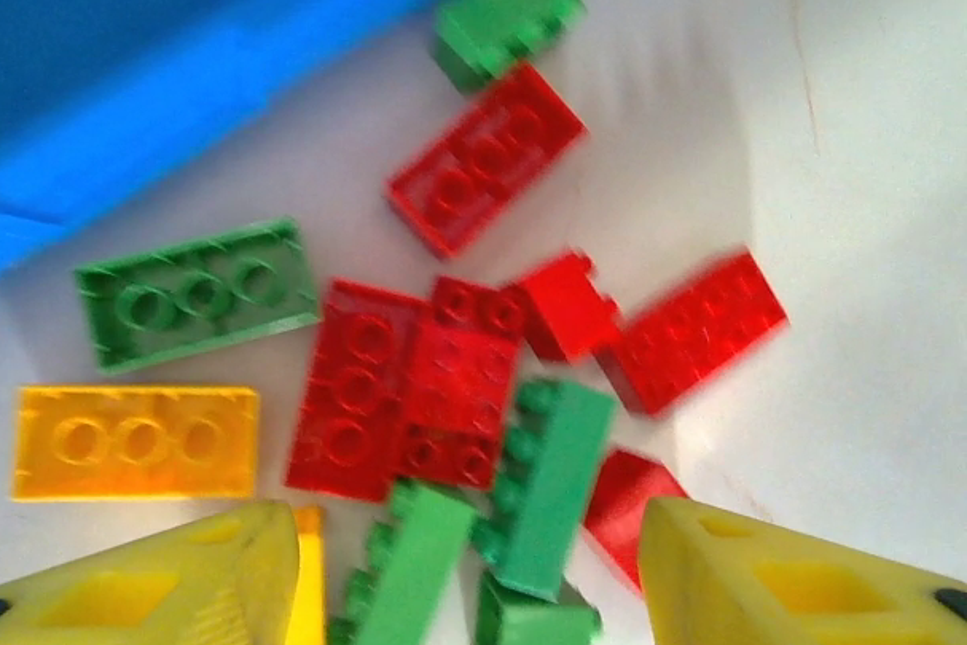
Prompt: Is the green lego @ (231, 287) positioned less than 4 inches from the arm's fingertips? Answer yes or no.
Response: No.

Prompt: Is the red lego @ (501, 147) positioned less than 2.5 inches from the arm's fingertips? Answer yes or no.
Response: No.

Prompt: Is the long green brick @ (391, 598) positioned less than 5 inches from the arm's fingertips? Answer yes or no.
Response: Yes.

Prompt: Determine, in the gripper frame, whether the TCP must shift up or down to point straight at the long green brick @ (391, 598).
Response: Down.

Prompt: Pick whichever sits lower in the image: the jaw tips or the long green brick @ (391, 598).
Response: The long green brick @ (391, 598).

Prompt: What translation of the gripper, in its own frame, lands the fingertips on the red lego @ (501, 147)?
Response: Right by 0.4 inches, up by 1.1 inches, forward by 5.3 inches.

